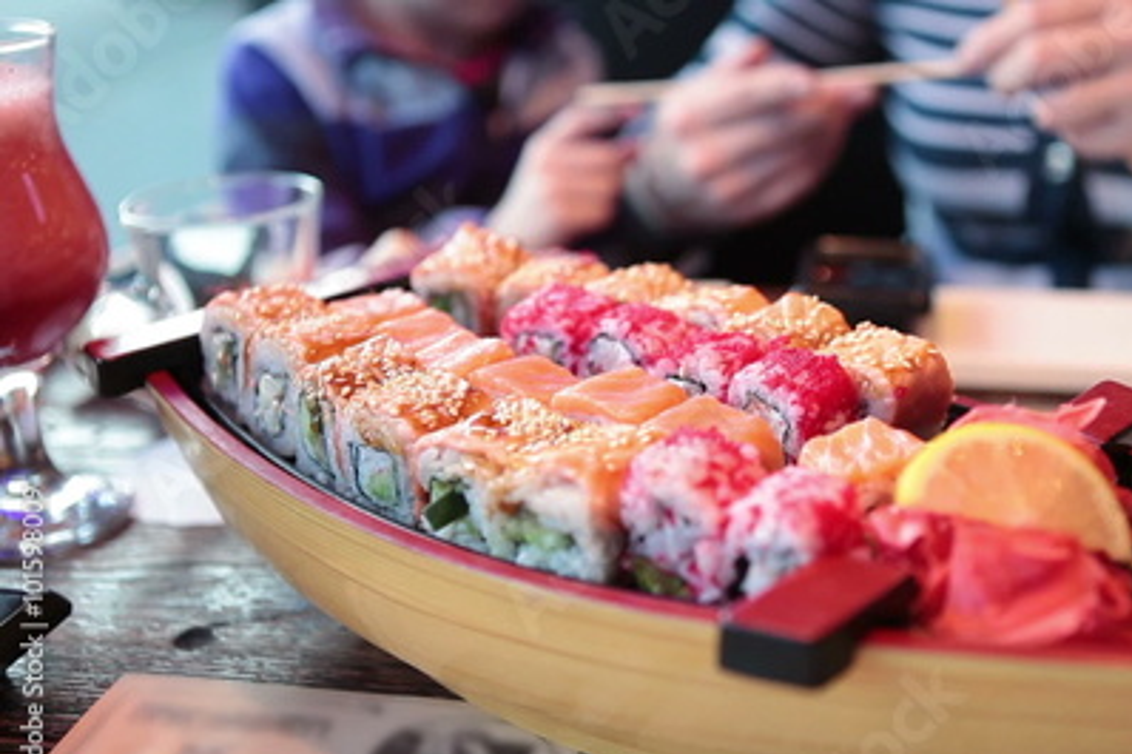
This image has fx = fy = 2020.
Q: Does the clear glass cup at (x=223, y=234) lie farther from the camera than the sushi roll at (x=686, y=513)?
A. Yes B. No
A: A
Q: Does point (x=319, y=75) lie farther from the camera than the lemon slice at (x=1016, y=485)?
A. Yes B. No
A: A
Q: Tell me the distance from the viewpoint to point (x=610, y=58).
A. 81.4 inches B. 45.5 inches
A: B
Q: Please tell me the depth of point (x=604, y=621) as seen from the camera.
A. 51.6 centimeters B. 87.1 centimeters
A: A
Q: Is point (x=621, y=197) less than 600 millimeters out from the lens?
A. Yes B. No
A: B
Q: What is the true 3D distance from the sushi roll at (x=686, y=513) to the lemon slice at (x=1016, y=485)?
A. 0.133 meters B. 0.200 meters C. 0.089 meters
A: C
